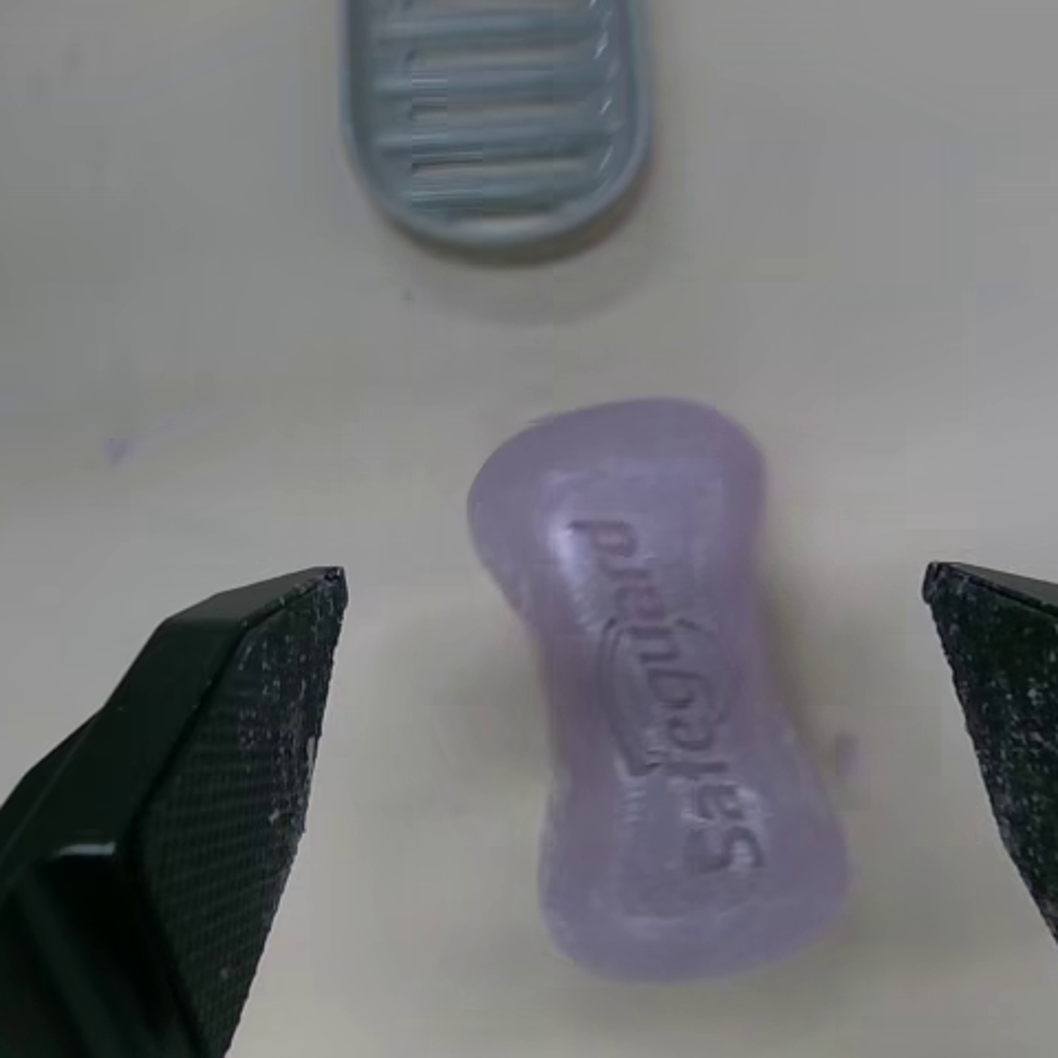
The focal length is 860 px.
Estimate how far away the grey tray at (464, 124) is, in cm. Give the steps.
Physical size ≈ 5.6 cm
Opposite edges: (347, 124), (649, 124)
Size in pixels = 649 - 347 = 302 px
Depth = focal length * physical size / size in pixels = 860 * 5.6 / 302 = 15.9 cm
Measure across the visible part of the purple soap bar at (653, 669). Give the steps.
Physical size ≈ 8.5 cm
Opposite edges: (604, 406), (712, 975)
Size in pixels = sqrt((712 - 604)^2 + (975 - 406)^2) = 579 px
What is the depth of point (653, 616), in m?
0.124
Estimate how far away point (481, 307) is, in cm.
15.6
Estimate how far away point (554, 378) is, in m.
0.150
